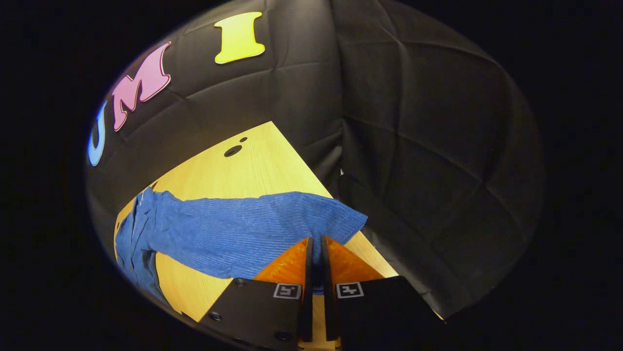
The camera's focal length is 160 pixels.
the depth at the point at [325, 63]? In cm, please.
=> About 43.9 cm
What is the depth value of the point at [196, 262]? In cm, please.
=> About 12.0 cm
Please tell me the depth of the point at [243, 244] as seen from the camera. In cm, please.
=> About 14.3 cm
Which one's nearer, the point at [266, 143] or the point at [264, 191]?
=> The point at [264, 191]
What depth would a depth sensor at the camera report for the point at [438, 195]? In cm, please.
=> About 37.5 cm
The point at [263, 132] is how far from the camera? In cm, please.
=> About 43.6 cm
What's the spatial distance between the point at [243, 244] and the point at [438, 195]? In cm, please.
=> About 52.5 cm
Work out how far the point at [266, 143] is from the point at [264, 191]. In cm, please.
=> About 18.4 cm
